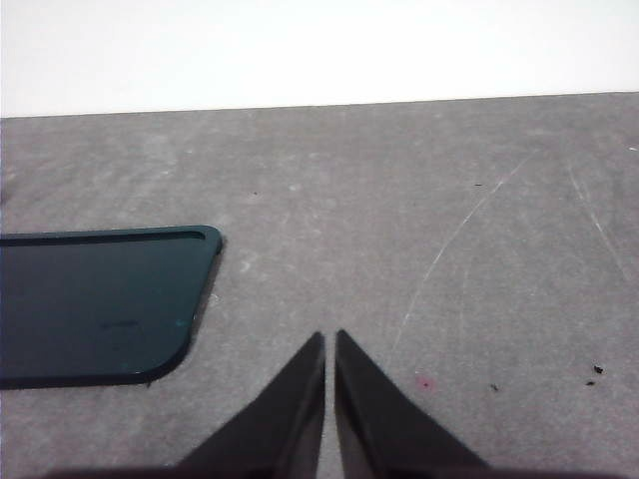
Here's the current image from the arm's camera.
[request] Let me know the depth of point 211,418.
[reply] The depth of point 211,418 is 24.2 cm.
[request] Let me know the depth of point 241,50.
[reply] The depth of point 241,50 is 65.1 cm.
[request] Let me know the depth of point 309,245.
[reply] The depth of point 309,245 is 37.7 cm.
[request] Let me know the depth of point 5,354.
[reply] The depth of point 5,354 is 28.1 cm.
